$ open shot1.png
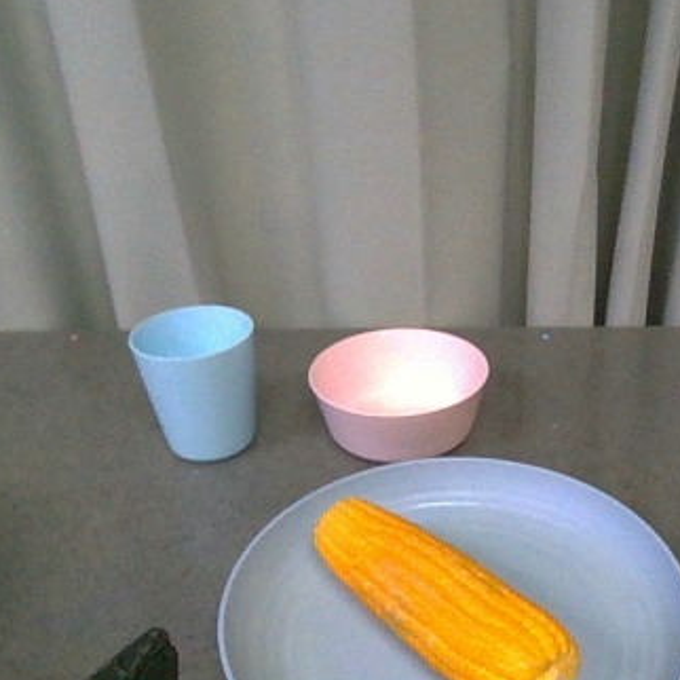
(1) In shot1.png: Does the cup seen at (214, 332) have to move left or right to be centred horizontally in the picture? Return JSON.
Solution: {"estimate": "right"}
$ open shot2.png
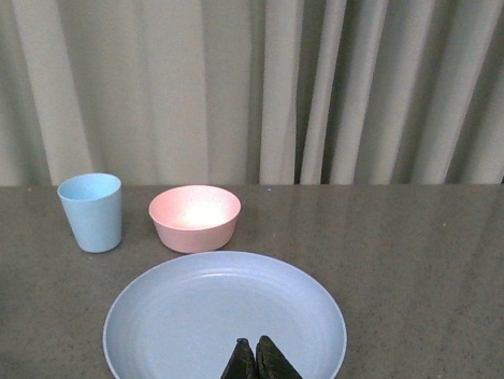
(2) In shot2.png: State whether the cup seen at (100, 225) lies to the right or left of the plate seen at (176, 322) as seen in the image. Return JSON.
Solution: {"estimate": "left"}
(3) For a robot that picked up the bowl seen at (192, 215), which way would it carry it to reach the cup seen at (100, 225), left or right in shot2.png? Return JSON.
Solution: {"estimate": "left"}
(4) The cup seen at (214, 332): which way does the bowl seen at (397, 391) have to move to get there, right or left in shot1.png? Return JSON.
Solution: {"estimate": "left"}
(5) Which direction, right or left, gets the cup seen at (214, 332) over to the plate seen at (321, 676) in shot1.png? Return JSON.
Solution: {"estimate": "right"}
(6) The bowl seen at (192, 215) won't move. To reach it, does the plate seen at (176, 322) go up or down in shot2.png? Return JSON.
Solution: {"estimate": "up"}
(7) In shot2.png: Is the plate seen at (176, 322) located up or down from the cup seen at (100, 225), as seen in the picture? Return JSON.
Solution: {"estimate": "down"}
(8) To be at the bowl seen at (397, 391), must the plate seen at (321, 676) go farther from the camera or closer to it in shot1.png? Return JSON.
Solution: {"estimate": "farther"}
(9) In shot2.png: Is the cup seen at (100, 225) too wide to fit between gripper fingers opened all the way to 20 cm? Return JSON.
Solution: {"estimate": false}
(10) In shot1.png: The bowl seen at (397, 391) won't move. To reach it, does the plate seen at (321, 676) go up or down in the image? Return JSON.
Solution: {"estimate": "up"}
